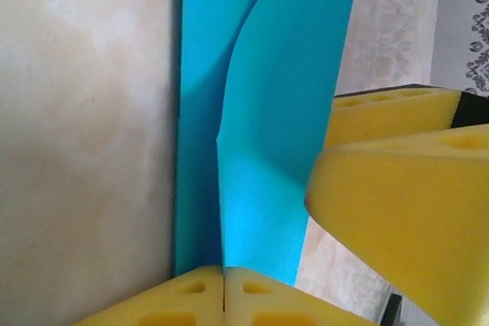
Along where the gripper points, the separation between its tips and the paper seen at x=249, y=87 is two centimetres.
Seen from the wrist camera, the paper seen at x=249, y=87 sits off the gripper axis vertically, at four centimetres up.
